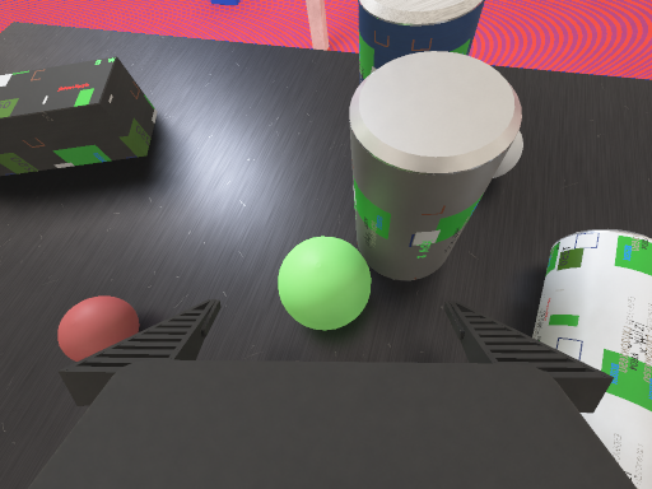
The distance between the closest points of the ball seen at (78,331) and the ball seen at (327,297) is 100 millimeters.
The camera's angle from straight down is 27°.
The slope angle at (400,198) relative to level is 90°.
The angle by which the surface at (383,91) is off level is 0°.
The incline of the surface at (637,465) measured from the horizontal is 12°.
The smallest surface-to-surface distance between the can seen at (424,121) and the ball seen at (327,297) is 6 millimeters.
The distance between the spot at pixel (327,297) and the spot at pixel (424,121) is 95 millimeters.
